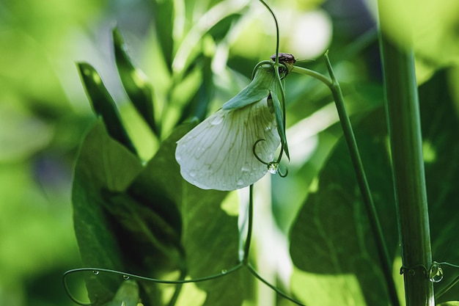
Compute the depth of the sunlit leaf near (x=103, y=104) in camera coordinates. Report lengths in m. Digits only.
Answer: 0.201
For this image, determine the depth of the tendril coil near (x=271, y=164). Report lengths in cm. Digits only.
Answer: 16.1
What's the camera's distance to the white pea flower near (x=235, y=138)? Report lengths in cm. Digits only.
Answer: 16.4
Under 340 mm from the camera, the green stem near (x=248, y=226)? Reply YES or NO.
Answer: YES
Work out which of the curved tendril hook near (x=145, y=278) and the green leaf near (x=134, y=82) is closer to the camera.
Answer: curved tendril hook
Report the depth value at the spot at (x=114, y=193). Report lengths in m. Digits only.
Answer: 0.199
